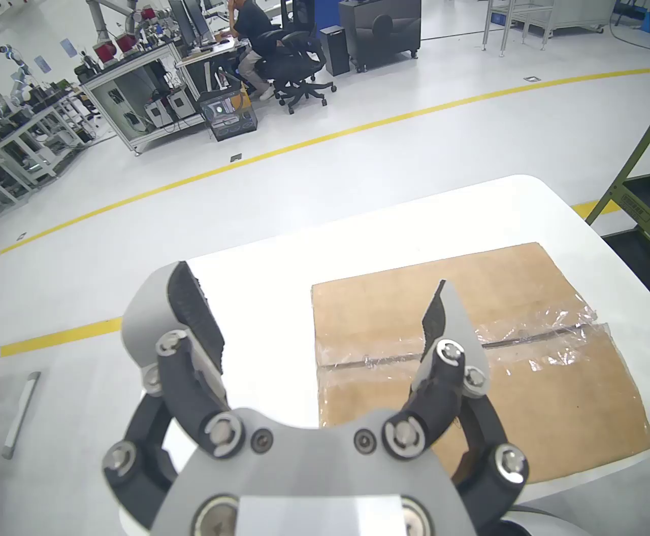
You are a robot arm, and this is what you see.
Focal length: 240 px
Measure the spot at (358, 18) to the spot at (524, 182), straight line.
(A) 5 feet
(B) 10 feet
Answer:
(B) 10 feet
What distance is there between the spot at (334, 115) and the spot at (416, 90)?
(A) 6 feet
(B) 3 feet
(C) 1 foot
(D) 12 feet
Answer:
(B) 3 feet
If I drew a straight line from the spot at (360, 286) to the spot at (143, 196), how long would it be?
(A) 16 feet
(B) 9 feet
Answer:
(B) 9 feet
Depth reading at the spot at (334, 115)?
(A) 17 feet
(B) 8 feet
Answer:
(B) 8 feet
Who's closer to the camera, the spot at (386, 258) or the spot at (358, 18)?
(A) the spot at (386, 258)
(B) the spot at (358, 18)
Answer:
(A) the spot at (386, 258)
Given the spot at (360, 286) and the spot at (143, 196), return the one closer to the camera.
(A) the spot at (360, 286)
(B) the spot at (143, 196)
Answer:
(A) the spot at (360, 286)
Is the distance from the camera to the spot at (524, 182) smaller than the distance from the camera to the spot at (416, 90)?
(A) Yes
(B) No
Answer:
(A) Yes
